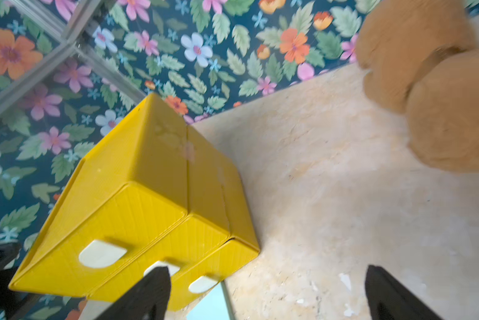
Question: Would pushing the light blue sticky note toward the gripper mean moving it rightward in the camera's view?
Answer: Yes

Question: Which way, right or left, would I slide the gripper in a photo edit to move it away from the light blue sticky note?
Answer: Right

Question: If this image were rotated 180 degrees, which side of the gripper would the brown teddy bear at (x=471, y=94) be on, left or right?
Answer: Left

Question: If the image centre were the origin and the x-axis pointed left, would the brown teddy bear's x value be negative or positive?
Answer: Negative

